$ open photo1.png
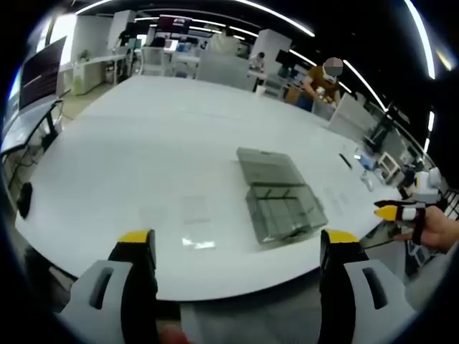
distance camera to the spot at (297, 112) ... 111.9 centimetres.
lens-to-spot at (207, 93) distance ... 78.0 centimetres.
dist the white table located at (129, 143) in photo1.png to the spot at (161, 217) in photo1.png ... 23.6 centimetres.
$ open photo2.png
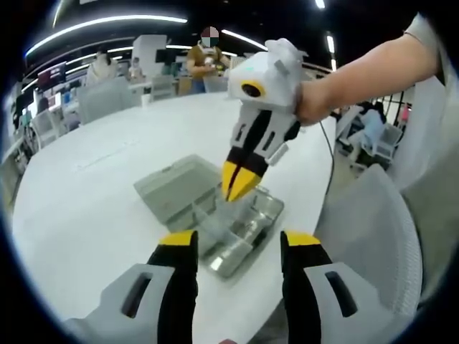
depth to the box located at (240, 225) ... 26.0 centimetres.
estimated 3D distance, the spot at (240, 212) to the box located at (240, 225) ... 3.0 centimetres.
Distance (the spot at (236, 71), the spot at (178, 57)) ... 443.4 centimetres.
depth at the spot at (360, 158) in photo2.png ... 230.3 centimetres.
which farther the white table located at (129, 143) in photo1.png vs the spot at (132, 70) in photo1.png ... The spot at (132, 70) in photo1.png.
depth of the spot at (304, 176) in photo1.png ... 45.8 centimetres.
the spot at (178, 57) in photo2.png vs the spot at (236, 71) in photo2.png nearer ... The spot at (236, 71) in photo2.png.
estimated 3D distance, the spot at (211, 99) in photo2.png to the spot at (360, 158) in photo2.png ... 296.2 centimetres.
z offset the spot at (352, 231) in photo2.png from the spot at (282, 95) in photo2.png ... 5.9 centimetres.
